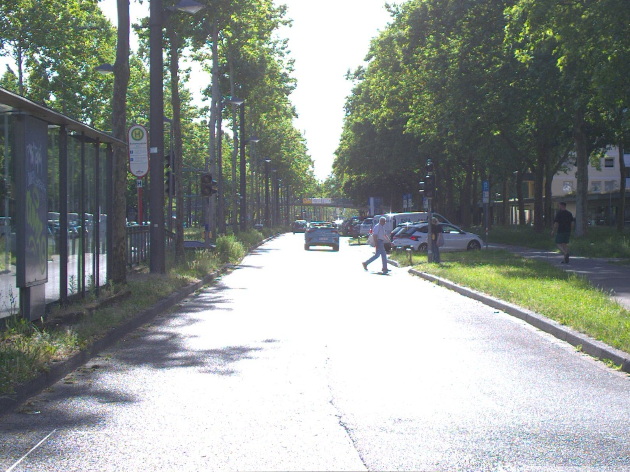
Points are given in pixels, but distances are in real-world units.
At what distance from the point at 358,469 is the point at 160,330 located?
10.2 meters

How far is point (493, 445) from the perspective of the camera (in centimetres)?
912

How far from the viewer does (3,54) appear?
7409 centimetres

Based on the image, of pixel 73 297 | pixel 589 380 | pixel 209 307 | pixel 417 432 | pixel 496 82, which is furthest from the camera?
pixel 496 82

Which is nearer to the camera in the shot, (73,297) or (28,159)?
(28,159)

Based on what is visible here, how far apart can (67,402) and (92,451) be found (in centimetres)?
223

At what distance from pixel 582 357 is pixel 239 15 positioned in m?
38.6

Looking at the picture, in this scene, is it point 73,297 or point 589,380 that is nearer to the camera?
point 589,380

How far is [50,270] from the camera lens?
50.4 feet

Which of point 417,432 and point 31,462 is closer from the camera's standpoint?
point 31,462

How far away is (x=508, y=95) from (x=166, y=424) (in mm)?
56351

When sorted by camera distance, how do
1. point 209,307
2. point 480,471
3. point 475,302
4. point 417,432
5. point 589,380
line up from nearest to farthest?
point 480,471, point 417,432, point 589,380, point 209,307, point 475,302

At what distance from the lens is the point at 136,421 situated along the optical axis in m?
10.1

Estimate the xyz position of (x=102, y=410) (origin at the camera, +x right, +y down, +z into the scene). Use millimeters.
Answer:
(-1682, 1367, 10697)

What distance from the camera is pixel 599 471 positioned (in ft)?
27.0

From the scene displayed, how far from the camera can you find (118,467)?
831 centimetres

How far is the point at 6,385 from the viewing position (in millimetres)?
10581

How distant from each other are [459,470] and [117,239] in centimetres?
1321

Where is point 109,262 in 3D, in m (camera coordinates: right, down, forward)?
(-3.04, 0.38, 20.02)

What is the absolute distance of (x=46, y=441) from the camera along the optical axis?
909 centimetres

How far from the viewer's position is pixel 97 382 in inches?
488

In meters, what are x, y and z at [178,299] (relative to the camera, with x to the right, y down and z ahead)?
(-2.27, 1.05, 22.59)

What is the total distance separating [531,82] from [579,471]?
5207cm
